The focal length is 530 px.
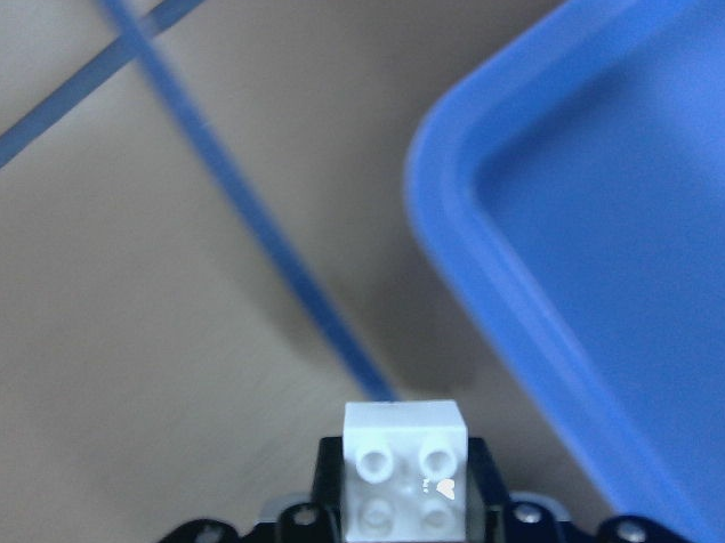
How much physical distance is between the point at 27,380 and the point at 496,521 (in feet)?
0.678

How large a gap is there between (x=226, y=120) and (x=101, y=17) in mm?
68

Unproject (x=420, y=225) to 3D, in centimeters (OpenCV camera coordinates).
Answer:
(2.0, -1.6, 18.3)

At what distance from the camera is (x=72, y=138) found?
0.222 m

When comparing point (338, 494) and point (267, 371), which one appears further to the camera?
point (267, 371)

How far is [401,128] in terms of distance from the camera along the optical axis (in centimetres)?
21.3

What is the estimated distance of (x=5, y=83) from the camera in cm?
22.4

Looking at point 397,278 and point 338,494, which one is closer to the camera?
point 338,494

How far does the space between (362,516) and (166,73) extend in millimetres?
185

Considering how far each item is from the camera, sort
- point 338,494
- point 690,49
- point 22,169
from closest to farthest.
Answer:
1. point 338,494
2. point 690,49
3. point 22,169

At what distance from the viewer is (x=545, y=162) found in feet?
0.684

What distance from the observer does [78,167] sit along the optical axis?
22.3 centimetres

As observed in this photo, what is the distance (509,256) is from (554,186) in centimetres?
3.2

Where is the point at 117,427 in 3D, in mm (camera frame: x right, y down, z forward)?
(-105, 67, 226)

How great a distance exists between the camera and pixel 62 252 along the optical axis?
22.5 centimetres

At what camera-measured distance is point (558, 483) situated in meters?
0.214

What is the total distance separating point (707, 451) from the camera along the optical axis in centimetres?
20.9

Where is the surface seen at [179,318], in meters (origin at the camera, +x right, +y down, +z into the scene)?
(-0.077, 0.020, 0.223)

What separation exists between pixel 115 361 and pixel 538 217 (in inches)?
7.27

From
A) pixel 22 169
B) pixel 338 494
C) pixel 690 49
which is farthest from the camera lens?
pixel 22 169

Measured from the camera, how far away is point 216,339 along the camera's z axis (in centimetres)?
22.2

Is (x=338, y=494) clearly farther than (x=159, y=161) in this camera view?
No

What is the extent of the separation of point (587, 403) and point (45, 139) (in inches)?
9.68
